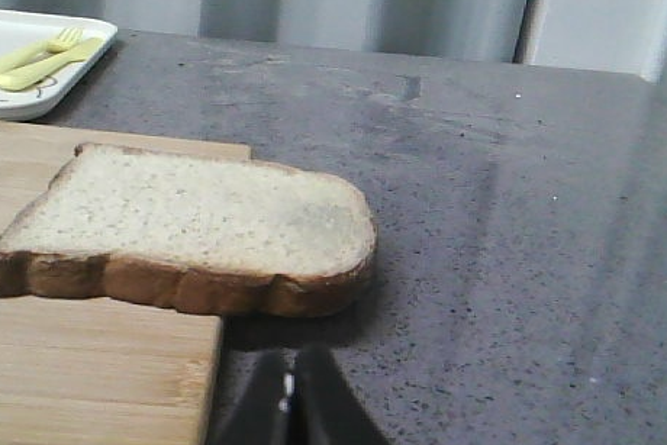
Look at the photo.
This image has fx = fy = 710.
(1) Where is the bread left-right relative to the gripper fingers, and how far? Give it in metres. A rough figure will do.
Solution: 0.04 to the left
